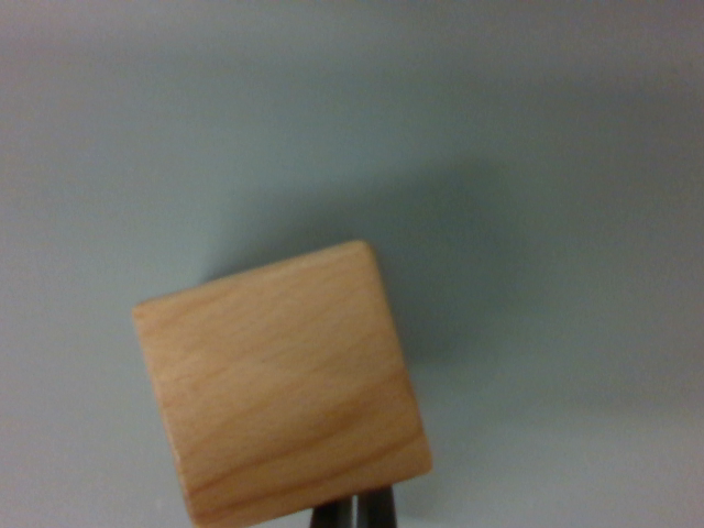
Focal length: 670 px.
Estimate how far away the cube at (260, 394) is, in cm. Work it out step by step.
Real size ≈ 4.3 cm
Opposite edges: (164, 422), (401, 354)
Size in pixels = √((401 − 164)² + (422 − 354)²) = 247 px
Depth = focal length × real size ÷ size in pixels = 670 × 4.3 ÷ 247 = 11.7 cm
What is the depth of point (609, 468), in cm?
16.3
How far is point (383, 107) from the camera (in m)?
0.158
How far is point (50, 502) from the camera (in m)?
0.163
